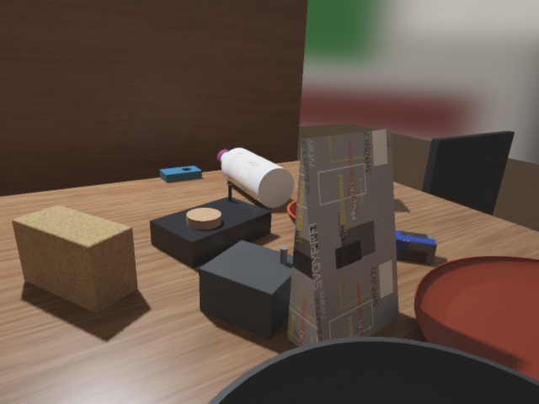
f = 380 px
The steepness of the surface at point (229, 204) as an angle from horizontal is 0°.
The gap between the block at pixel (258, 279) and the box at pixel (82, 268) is 67 mm.
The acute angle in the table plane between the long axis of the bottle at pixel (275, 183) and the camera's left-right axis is 61°.
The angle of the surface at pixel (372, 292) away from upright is 13°.
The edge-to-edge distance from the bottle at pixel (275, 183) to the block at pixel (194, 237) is 43 mm.
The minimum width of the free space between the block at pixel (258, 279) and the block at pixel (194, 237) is 46 mm.
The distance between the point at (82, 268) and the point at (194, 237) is 110 mm.
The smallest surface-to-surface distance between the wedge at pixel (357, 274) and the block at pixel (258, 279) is 10 mm.
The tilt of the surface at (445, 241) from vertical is 90°.
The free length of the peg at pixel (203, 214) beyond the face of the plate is 10 mm.
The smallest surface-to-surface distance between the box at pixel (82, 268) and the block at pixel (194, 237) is 57 mm.
